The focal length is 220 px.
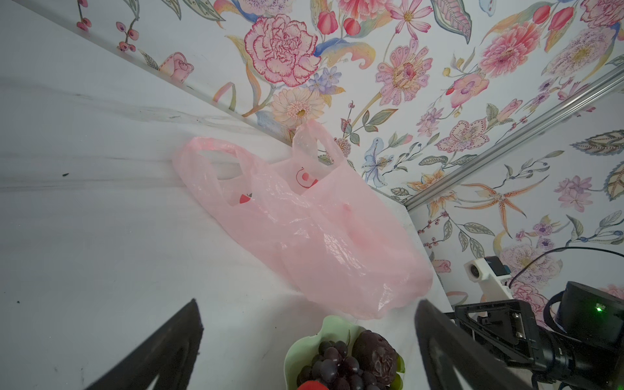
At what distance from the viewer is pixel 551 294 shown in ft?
1.930

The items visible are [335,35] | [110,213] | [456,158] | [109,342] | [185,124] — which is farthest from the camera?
[456,158]

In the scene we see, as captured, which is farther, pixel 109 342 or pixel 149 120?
pixel 149 120

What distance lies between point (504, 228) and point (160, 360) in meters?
0.928

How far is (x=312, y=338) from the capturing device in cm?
25.7

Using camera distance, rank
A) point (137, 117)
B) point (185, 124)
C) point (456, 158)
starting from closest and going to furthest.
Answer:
point (137, 117) < point (185, 124) < point (456, 158)

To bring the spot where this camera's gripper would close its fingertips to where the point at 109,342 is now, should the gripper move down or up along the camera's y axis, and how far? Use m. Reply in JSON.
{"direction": "down", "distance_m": 0.080}

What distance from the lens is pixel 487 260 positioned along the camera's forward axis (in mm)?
371

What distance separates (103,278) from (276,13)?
1.521 ft

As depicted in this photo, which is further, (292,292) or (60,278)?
(292,292)

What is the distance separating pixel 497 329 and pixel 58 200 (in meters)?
0.547

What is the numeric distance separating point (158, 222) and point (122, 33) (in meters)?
0.358

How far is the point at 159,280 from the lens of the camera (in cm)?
24.8

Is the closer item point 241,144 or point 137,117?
point 137,117

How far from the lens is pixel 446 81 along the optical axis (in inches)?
22.60

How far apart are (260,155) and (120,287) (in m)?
0.315

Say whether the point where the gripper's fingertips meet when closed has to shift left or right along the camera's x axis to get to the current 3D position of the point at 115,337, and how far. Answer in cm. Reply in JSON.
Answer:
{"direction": "left", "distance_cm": 18.0}

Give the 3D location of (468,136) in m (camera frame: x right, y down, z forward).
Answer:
(0.533, -0.164, 0.728)

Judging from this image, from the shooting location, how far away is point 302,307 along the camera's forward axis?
0.346m

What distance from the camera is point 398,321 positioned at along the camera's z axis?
19.04 inches

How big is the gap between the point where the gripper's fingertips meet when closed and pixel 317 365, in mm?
197

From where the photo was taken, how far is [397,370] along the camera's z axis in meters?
0.286

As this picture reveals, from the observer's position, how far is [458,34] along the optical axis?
1.609 feet

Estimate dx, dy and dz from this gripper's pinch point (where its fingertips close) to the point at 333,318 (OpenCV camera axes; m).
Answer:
(0.035, 0.113, 0.204)

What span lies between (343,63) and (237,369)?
0.552m

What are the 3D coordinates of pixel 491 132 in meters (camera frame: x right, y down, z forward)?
(0.603, -0.176, 0.722)

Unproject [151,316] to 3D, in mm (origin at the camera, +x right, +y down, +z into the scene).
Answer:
(-164, 123, 227)
